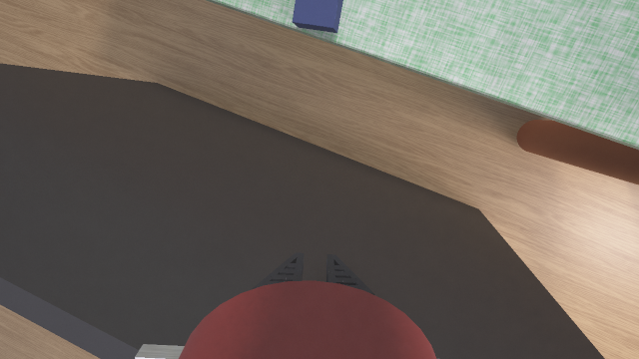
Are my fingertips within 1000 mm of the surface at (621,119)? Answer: Yes.
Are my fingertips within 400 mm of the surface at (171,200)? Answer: Yes.
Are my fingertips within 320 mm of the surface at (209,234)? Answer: Yes.
